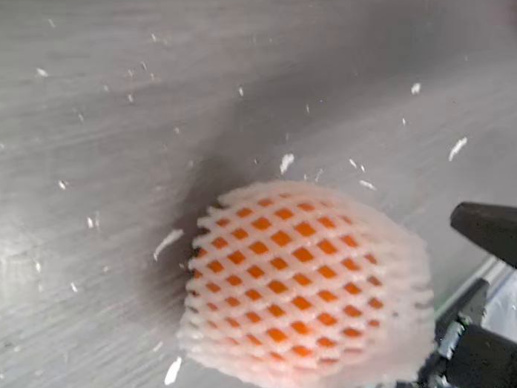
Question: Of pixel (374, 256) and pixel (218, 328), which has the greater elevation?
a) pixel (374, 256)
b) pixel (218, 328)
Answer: a)

